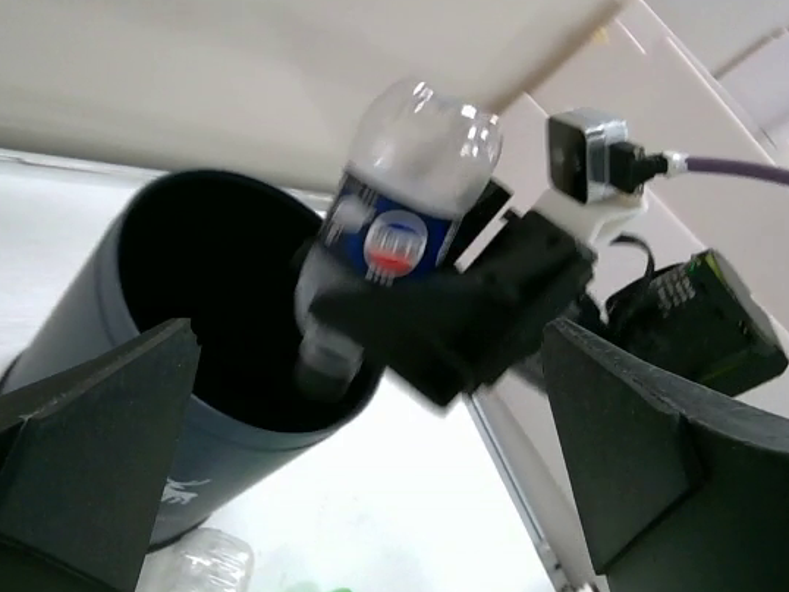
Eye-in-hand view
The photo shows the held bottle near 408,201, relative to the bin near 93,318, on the right.
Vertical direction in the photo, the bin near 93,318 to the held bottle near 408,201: up.
